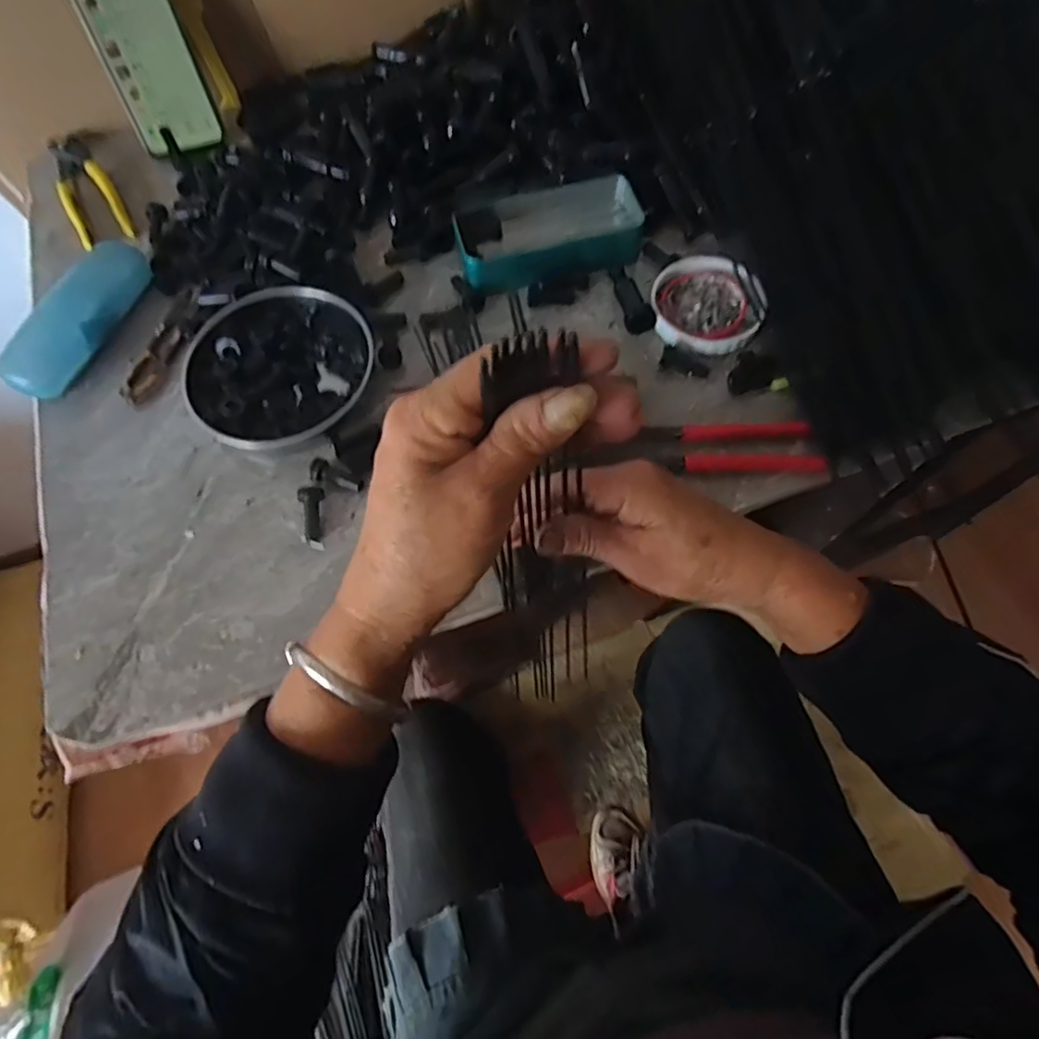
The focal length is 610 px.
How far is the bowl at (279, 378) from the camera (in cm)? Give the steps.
Edge pixels: (183, 368), (375, 368)
Actual span across the line of sight: about 14.4 cm
Span in the image = 375 - 183 = 192 px
Distance from the camera = focal length * actual span / span in the image = 610 * 14.4 / 192 = 45.8 cm
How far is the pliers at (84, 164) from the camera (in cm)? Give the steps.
Edge pixels: (76, 133), (128, 239)
Actual span across the line of sight: about 11.0 cm
Span in the image = sqrt((128 - 76)^2 + (239 - 133)^2) = 118 px
Distance from the camera = focal length * actual span / span in the image = 610 * 11.0 / 118 = 56.9 cm
